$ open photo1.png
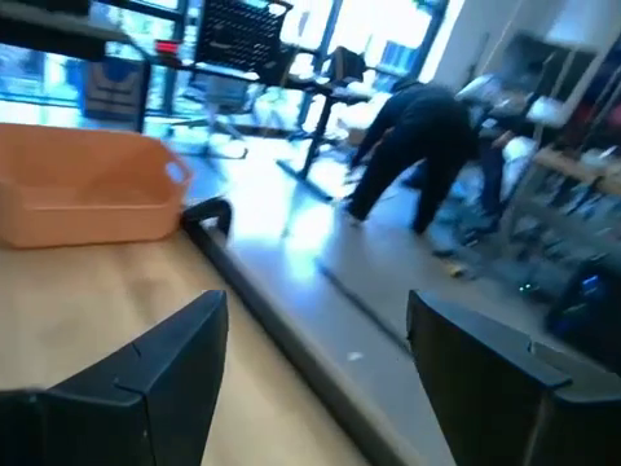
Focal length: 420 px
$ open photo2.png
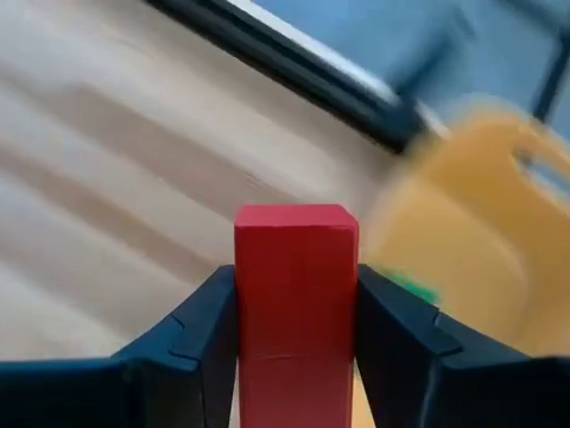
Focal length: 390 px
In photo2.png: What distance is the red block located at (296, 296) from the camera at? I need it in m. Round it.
0.1

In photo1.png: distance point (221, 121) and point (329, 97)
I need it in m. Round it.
1.0

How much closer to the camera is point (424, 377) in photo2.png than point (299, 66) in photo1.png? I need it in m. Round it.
2.7

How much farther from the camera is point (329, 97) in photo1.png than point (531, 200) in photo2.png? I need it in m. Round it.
2.8

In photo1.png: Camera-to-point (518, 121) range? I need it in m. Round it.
2.9

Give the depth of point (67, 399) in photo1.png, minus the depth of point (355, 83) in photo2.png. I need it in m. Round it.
-0.2

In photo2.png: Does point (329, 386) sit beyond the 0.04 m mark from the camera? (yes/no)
Yes.

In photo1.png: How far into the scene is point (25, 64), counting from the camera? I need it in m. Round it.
2.7

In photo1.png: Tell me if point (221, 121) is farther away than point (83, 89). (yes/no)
Yes.

